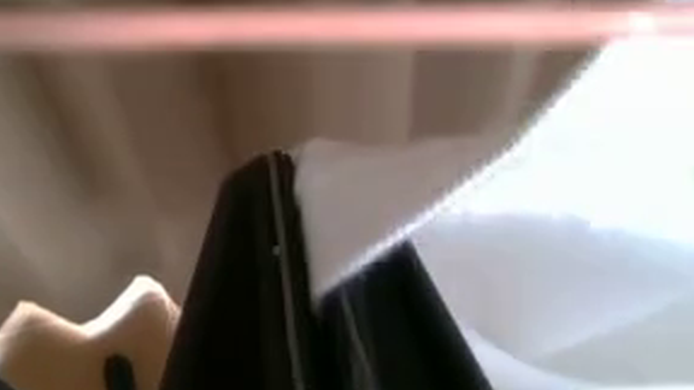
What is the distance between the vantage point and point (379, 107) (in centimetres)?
95.8

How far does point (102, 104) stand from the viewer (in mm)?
832

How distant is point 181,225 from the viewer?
1.13 metres

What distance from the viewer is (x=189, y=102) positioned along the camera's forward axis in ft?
2.99

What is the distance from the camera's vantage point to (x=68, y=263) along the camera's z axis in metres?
1.11

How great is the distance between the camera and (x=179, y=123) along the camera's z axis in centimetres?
94.0

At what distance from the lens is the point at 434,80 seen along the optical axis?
915 mm

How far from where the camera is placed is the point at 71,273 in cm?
114.1

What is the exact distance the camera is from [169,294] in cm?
128.3
